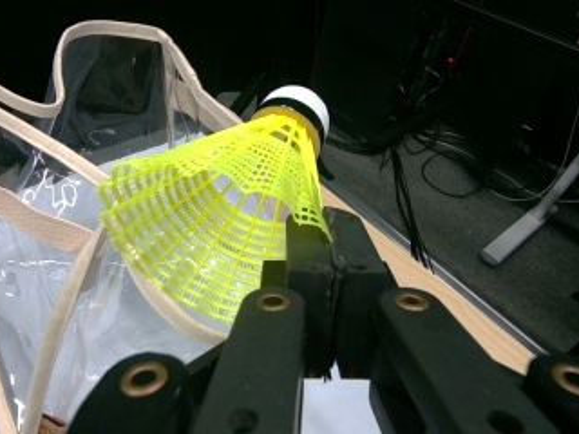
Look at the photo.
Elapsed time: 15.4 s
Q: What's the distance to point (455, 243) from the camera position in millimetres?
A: Somewhere near 1403 millimetres.
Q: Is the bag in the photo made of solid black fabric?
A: No, it's clear with beige trim.
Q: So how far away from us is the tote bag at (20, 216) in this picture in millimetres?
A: Roughly 248 millimetres from the viewpoint.
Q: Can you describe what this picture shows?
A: A black robotic gripper is holding a yellow shuttlecock by its skirt next to a clear bag with beige trim, with cables on a dark carpet in the background.
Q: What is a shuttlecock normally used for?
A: It is hit back and forth over a net with rackets in badminton.
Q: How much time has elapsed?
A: The elapsed time is 15.4 seconds.
